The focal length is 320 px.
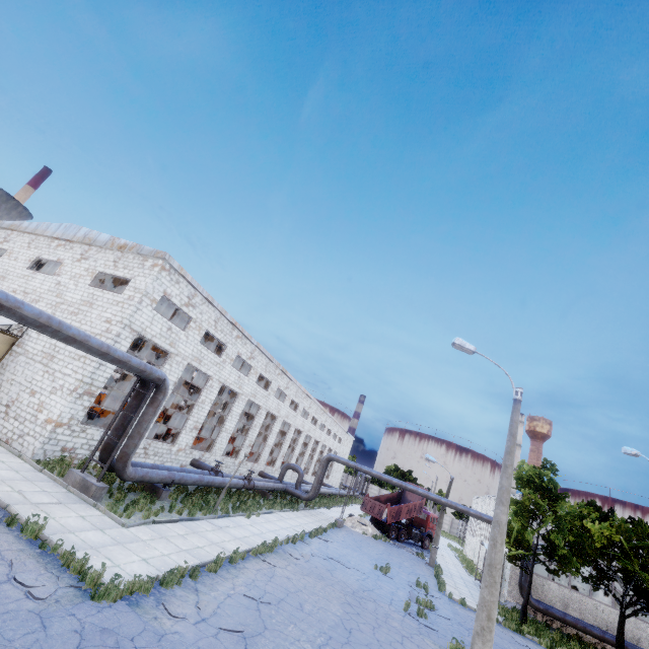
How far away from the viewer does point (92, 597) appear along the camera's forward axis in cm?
718

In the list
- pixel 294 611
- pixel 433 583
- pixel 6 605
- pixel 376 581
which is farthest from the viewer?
pixel 433 583

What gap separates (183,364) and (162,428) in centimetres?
853

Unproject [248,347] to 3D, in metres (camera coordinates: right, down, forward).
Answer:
(-6.42, 1.94, 27.58)

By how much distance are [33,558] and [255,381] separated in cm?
2197

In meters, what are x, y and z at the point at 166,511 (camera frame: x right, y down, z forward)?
(-7.13, 8.45, 14.66)

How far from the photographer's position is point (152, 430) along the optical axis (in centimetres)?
2528

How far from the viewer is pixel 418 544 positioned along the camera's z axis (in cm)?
3800

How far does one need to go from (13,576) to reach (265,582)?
7.52 metres

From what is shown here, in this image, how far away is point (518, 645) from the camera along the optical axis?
16.2 meters

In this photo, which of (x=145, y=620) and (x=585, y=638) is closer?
(x=145, y=620)

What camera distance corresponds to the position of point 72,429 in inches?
613

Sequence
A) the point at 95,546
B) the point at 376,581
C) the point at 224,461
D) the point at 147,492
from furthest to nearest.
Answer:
the point at 224,461 → the point at 376,581 → the point at 147,492 → the point at 95,546

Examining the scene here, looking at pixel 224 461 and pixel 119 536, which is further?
pixel 224 461

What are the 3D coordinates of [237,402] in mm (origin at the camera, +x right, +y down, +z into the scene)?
(-7435, 6653, 27828)

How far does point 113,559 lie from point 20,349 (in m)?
14.7

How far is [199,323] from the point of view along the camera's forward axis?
21703 millimetres

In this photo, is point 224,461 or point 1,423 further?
point 224,461

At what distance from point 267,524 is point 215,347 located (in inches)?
864

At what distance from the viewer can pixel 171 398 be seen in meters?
45.4

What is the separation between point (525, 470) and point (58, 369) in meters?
29.2

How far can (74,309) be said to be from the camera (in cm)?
1816

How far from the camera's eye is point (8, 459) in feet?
43.1
